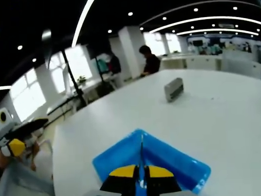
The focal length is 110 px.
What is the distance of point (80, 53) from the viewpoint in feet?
11.882

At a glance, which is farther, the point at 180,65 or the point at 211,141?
the point at 180,65

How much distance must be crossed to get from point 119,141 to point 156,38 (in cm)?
592.7

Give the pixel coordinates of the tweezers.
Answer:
(142, 153)

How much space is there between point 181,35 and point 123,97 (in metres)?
7.155

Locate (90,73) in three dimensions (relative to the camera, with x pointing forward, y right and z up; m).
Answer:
(3.969, -1.599, 0.992)

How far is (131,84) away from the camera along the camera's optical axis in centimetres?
86.7

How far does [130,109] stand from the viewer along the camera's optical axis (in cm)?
44.3

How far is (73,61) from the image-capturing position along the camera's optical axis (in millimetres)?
3553

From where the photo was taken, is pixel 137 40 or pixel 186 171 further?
pixel 137 40

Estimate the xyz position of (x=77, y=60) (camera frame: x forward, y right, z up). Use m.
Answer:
(3.630, -2.064, 1.527)

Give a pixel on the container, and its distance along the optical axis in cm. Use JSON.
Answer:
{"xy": [179, 166], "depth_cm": 13.5}

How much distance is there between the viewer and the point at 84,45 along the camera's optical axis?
3632 millimetres

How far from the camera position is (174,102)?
0.385 meters

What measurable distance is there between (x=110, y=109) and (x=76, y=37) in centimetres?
334.3

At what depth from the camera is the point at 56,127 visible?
56.8cm

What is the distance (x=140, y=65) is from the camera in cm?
379.6

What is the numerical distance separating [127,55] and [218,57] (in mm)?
3128

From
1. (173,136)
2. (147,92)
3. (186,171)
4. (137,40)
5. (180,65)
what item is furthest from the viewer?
(137,40)
